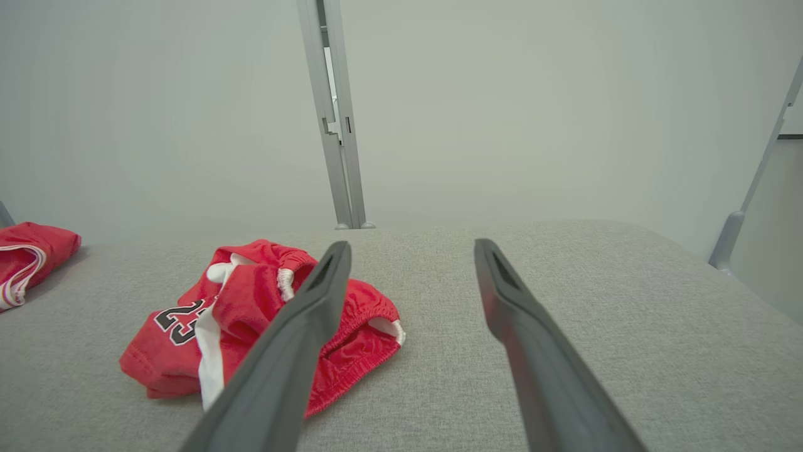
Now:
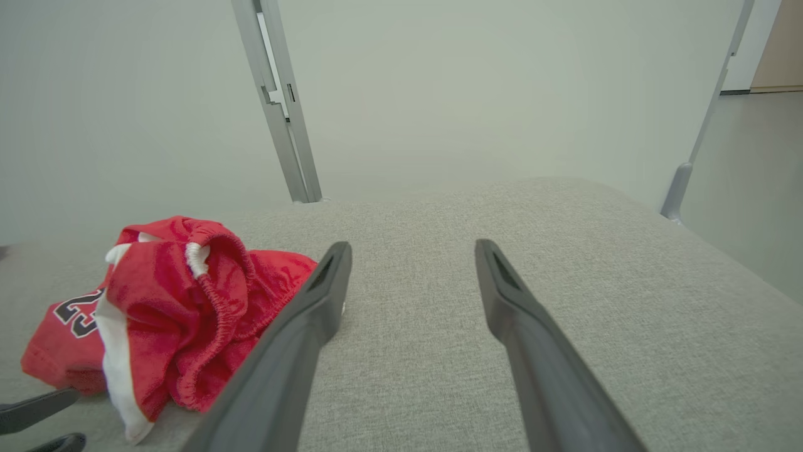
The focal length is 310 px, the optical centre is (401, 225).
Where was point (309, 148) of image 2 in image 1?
[358, 175]
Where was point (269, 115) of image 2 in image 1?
[326, 146]
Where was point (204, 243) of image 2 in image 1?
[295, 270]
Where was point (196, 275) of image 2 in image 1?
[286, 298]
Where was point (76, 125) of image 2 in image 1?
[153, 142]
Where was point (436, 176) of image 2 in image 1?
[477, 209]
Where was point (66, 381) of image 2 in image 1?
[159, 383]
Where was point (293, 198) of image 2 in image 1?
[338, 221]
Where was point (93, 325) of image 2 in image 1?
[189, 335]
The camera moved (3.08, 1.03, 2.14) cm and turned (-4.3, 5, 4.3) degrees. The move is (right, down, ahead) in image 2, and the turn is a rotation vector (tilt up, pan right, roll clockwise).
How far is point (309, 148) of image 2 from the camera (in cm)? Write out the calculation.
Same point in image 1: (358, 175)
Lens distortion: small
Corrected for the turn = (358, 175) rotated by (4.3, -5, -4.3) degrees = (325, 154)
Parallax in x = 325 - 309 = 16 px
Pixels from centre = 325 - 401 = -76 px
Depth = (focal length * move right - pixels from centre * move ahead) / parallax = (310 * 3.08 - (-76) * 2.14) / 16 = (954.8 - (-162.64)) / 16 = 1117.44 / 16 = 69.8 cm
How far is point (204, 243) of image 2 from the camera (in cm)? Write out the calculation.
Same point in image 1: (295, 270)
Lens distortion: small
Corrected for the turn = (295, 270) rotated by (4.3, -5, -4.3) degrees = (268, 257)
Parallax in x = 268 - 204 = 64 px
Pixels from centre = 268 - 401 = -133 px
Depth = (focal length * move right - pixels from centre * move ahead) / parallax = (310 * 3.08 - (-133) * 2.14) / 64 = (954.8 - (-284.62)) / 64 = 1239.42 / 64 = 19.4 cm
